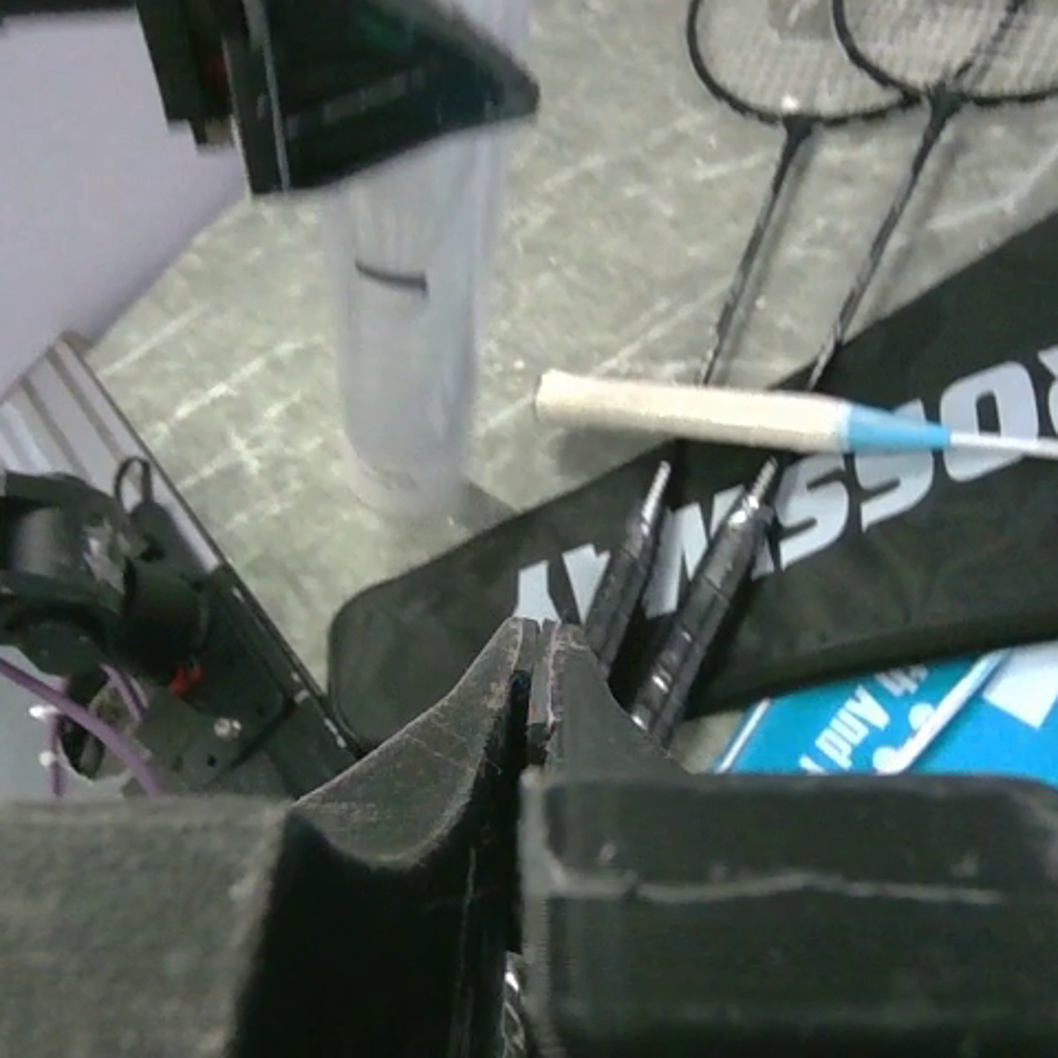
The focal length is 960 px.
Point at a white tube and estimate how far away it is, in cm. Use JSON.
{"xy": [411, 219], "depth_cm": 31.1}
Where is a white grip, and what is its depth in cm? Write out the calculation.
Location: (730, 417)
Opposite edges: (534, 398), (841, 426)
Apparent size = sqrt((841 - 534)^2 + (426 - 398)^2) = 308 px
Physical size ≈ 15.7 cm
Depth = focal length * physical size / apparent size = 960 * 15.7 / 308 = 48.9 cm
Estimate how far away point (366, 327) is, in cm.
35.7
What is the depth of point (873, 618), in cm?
41.7
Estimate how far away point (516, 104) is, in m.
0.272
